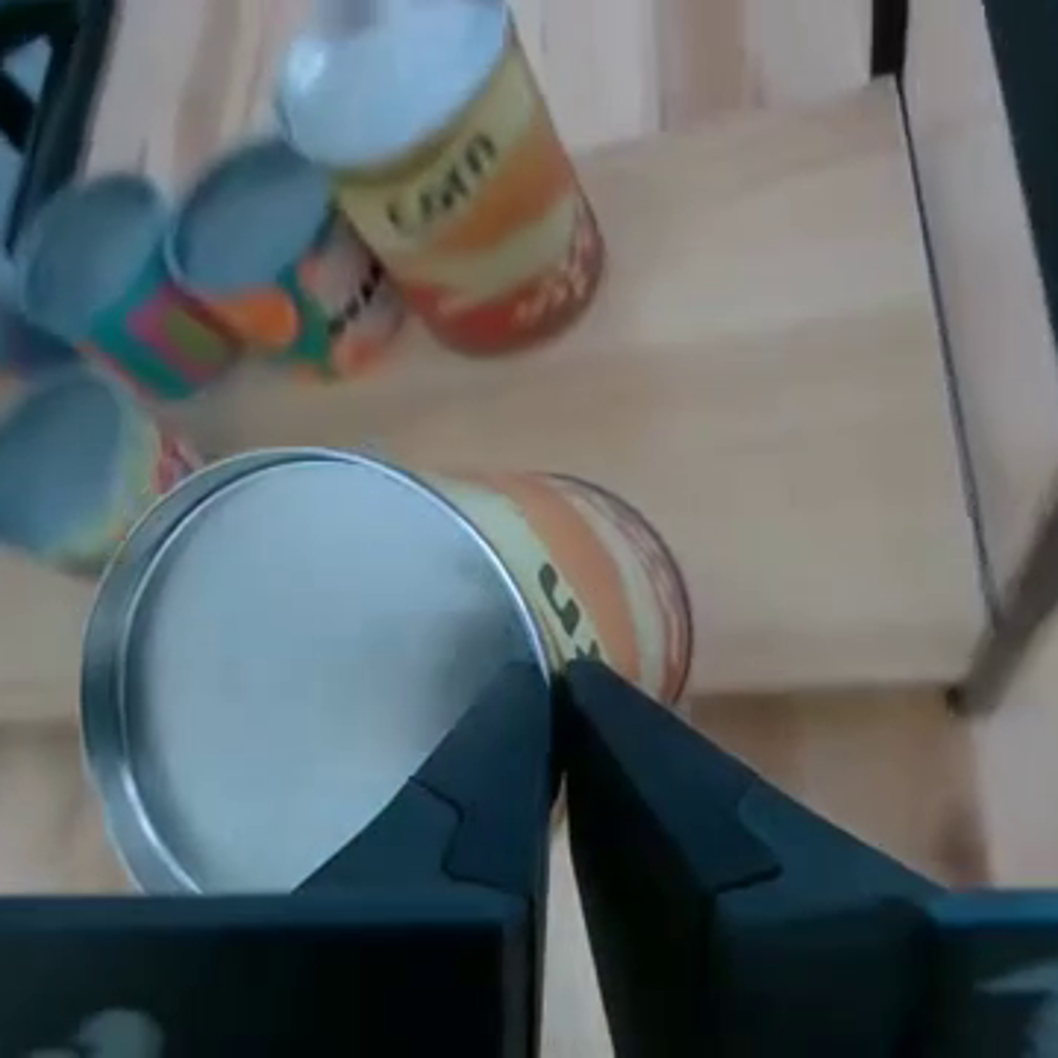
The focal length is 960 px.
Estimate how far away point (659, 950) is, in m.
0.070
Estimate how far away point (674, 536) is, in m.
0.277
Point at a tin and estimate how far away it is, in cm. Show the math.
Pixel: (268, 260)
Edges: (199, 183), (385, 345)
Size in pixels = √((385 − 199)² + (345 − 183)²) = 247 px
Real size ≈ 8.3 cm
Depth = focal length × real size / size in pixels = 960 × 8.3 / 247 = 32.3 cm
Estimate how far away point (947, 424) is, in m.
0.260
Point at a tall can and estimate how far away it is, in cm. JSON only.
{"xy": [412, 107], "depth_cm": 23.7}
